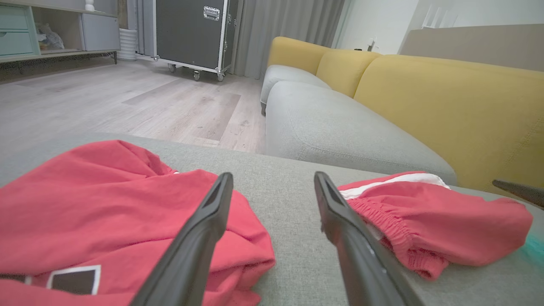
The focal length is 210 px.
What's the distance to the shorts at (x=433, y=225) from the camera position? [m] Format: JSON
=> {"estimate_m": 0.19}
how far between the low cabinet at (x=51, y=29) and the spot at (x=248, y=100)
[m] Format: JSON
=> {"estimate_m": 1.80}
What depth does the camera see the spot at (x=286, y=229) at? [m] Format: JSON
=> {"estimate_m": 0.21}
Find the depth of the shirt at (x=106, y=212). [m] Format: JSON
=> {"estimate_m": 0.15}
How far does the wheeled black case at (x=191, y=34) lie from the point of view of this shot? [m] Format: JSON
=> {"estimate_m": 2.08}
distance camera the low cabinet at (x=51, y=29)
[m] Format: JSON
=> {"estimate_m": 1.65}
